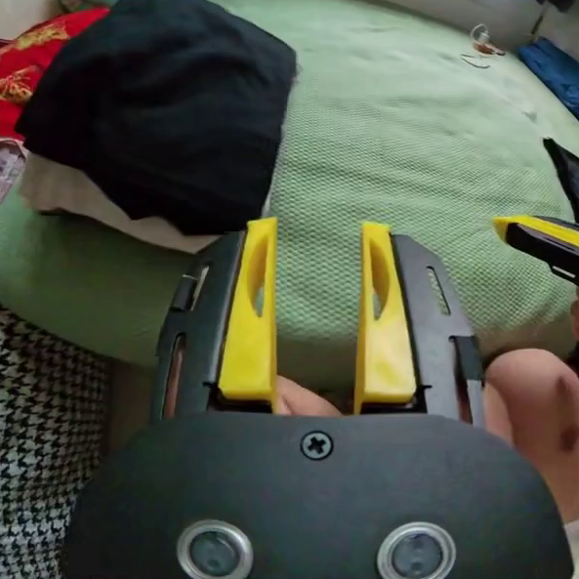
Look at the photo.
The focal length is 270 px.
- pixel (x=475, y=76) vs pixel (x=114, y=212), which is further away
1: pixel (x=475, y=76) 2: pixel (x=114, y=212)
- 1: pixel (x=475, y=76)
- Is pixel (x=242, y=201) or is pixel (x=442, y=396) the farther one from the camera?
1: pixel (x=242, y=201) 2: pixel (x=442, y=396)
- 1: pixel (x=242, y=201)
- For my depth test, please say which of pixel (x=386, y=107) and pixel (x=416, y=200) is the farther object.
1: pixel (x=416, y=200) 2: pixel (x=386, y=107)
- 2: pixel (x=386, y=107)
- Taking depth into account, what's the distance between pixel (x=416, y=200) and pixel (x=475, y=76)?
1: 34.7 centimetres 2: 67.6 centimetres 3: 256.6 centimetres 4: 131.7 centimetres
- 2: 67.6 centimetres
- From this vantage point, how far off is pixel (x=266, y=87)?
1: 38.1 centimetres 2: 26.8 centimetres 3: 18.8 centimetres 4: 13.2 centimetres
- 2: 26.8 centimetres
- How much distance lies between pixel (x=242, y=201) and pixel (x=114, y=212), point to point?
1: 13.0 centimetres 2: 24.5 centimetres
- 1: 13.0 centimetres
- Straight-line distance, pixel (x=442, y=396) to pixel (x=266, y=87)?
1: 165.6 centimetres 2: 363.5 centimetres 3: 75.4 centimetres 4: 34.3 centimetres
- 4: 34.3 centimetres
